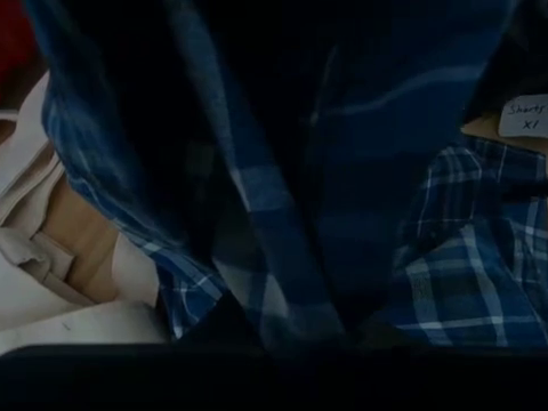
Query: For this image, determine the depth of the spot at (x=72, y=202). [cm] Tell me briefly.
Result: Relative to the camera, the spot at (x=72, y=202) sits at a depth of 26.6 centimetres.
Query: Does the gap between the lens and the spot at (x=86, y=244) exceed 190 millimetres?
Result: Yes.
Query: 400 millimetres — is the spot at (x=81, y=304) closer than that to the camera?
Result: Yes.
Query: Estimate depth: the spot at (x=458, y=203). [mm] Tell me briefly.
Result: Seen from the camera, the spot at (x=458, y=203) lies at a depth of 235 millimetres.
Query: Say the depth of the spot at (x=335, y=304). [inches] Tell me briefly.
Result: From the lens, the spot at (x=335, y=304) is about 2.9 inches away.
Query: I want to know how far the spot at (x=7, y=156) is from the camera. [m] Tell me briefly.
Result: The camera is separated from the spot at (x=7, y=156) by 0.242 metres.
